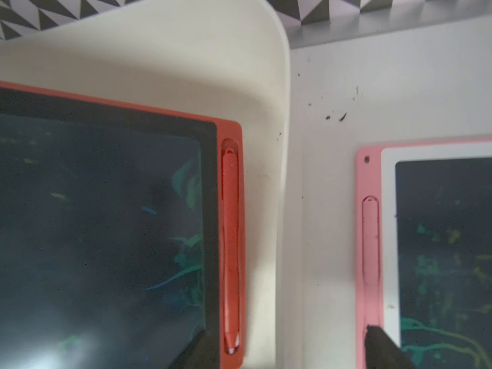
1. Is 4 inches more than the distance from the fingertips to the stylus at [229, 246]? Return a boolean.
true
